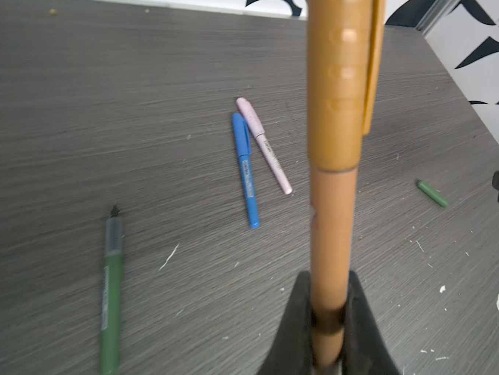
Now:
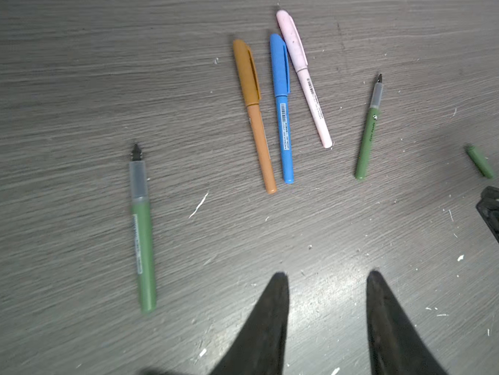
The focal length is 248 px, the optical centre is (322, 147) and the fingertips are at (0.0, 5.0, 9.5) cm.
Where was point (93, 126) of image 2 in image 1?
[78, 194]
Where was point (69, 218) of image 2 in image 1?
[40, 281]
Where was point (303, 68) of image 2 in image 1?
[260, 134]
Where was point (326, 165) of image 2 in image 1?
[289, 210]
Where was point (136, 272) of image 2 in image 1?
[100, 332]
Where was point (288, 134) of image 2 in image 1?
[252, 185]
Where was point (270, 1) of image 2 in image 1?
[231, 94]
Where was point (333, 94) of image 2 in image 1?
[288, 152]
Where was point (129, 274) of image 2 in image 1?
[93, 336]
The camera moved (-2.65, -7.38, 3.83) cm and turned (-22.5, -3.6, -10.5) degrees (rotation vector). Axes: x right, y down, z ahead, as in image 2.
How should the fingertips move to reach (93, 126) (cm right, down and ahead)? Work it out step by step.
Match in image 1: (78, 194)
Lens distortion: small
Corrected for the turn = (78, 194) rotated by (22.5, 3.6, 10.5) degrees = (103, 52)
Disparity in y = 52 − 126 = -74 px
Pixels from centre = 52 − 147 = -95 px
Depth = (focal length × move down − pixels from centre × move ahead) / disparity = (248 × (-7.38) − (-95) × 3.83) / (-74) = (-1830.24 − (-363.85)) / (-74) = -1466.39 / (-74) = 19.8 cm
Right of the camera ≈ -18.4 cm
Down from the camera ≈ -1.6 cm
From the fingertips = (right, down, depth) − fingertips = (-18.4, -1.6, 19.8) − (0.0, 5.0, 9.5) = (-18.4, -6.6, 10.3) cm
Between the fingers? no
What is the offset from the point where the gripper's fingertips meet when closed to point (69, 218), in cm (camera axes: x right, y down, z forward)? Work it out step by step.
Match in image 1: (40, 281)
Lens distortion: small
Corrected for the turn = (40, 281) rotated by (22.5, 3.6, 10.5) degrees = (85, 126)
Disparity in y = 126 − 218 = -92 px
Pixels from centre = 126 − 147 = -21 px
Depth = (focal length × move down − pixels from centre × move ahead) / disparity = (248 × (-7.38) − (-21) × 3.83) / (-92) = (-1830.24 − (-80.43)) / (-92) = -1749.81 / (-92) = 19.0 cm
Right of the camera ≈ -19.5 cm
Down from the camera ≈ 5.2 cm
From the fingertips = (right, down, depth) − fingertips = (-19.5, 5.2, 19.0) − (0.0, 5.0, 9.5) = (-19.5, 0.2, 9.5) cm
Between the fingers? no
